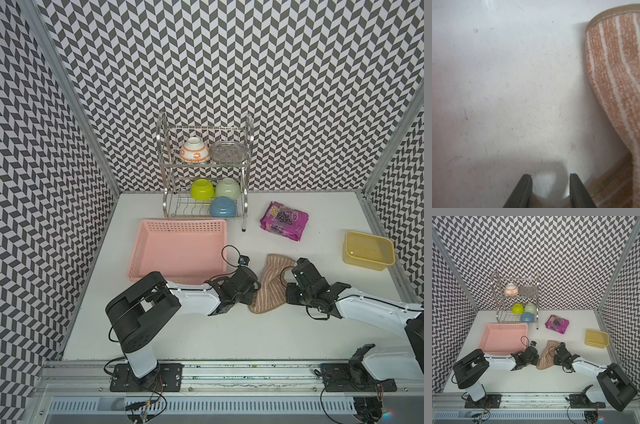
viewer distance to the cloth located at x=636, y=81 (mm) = 92
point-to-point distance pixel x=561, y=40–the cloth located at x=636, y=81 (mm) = 79
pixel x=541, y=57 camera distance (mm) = 121
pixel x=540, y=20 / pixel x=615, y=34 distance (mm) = 77
